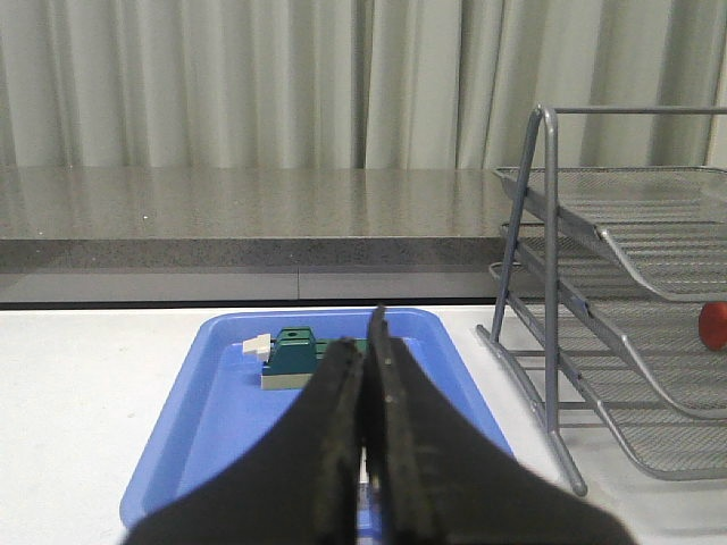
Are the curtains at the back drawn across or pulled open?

Drawn across

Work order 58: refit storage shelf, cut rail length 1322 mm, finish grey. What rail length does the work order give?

The work order gives a rail length of 1322 mm.

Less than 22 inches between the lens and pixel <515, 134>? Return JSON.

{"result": false}

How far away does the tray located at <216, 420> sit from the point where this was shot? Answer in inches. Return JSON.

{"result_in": 19.2}

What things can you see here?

I can see a blue tray, some green pieces, a wire rack, a red object, curtains and a dark blurry shape in front.

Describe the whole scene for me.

A shallow blue tray sits on a white surface with a few small green pieces inside it, and a grey wire rack stands to its right. Pale curtains hang in the background behind a grey-brown ledge. A dark, blurry shape, probably part of the gripper, pokes up from the bottom of the view.

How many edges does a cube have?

Twelve edges

